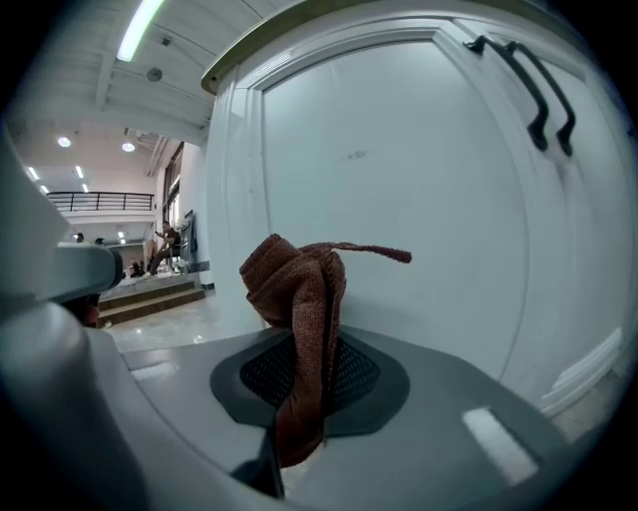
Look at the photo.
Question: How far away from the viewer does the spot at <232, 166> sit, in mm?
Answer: approximately 134 millimetres

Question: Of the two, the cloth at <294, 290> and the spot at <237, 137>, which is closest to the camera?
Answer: the cloth at <294, 290>

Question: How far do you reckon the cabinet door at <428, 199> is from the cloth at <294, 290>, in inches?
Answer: approximately 3.9 inches

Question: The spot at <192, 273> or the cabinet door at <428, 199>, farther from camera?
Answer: the spot at <192, 273>

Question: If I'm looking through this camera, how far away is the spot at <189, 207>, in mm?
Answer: approximately 2394 millimetres

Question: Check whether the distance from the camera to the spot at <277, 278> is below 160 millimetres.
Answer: yes

